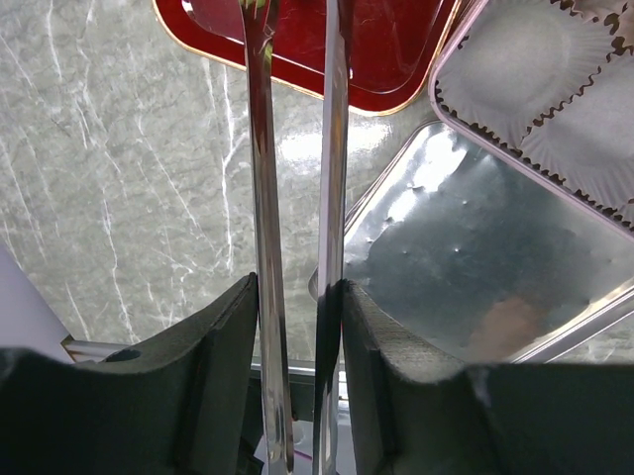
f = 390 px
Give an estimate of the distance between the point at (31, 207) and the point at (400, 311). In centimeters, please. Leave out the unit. 38.5
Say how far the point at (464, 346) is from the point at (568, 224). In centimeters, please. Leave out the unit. 13.4
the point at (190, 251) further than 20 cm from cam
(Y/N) Y
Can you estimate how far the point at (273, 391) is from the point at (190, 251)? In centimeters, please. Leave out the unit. 25.4
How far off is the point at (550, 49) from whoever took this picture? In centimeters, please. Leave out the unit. 18.7
